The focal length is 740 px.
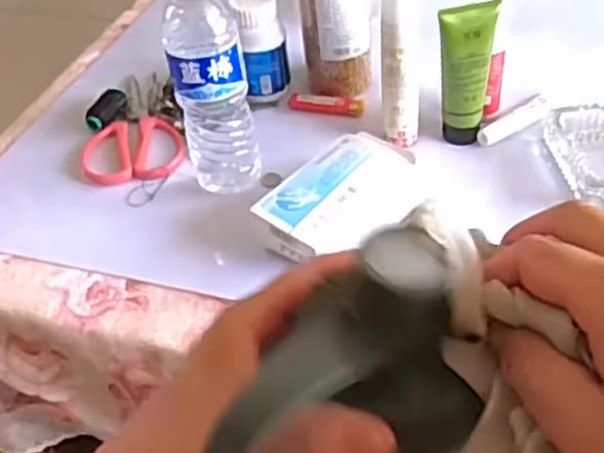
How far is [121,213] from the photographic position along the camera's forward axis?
2.304 ft

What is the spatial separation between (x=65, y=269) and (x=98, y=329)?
0.081 m

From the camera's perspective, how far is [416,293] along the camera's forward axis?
24.6cm

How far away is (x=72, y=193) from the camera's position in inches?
28.49

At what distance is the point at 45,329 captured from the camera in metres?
0.617

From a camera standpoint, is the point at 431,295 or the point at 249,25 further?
the point at 249,25

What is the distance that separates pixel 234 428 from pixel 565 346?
10.5cm

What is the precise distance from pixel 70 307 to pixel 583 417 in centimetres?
48.8

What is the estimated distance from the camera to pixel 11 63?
2.352 metres

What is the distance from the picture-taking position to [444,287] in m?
0.248

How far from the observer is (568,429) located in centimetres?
21.8

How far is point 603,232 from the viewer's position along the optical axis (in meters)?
0.243

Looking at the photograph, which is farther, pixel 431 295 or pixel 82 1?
pixel 82 1

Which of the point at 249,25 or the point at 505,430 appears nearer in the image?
the point at 505,430

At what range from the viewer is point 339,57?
2.490ft

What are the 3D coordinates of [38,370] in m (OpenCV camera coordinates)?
(-0.230, 0.126, 0.668)

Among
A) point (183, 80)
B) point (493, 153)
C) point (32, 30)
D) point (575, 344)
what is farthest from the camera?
point (32, 30)

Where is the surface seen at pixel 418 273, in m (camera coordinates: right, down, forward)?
(0.039, 0.016, 0.247)

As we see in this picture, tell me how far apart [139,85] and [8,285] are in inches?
11.79

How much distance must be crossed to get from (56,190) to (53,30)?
1.834m

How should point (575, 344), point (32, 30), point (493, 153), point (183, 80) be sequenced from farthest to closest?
point (32, 30)
point (493, 153)
point (183, 80)
point (575, 344)

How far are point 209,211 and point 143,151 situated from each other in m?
0.106

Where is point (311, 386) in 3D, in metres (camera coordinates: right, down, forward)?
(0.003, 0.050, 0.234)
